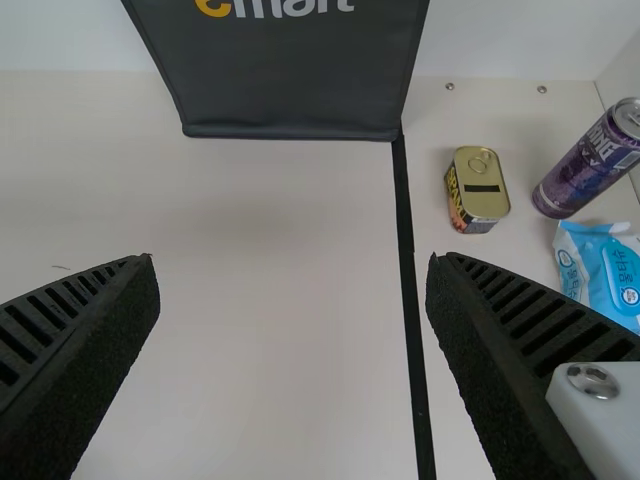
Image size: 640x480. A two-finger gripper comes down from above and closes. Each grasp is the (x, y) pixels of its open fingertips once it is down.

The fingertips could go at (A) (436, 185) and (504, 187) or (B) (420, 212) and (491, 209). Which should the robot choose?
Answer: A

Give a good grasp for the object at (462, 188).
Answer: [[445, 216], [507, 222]]

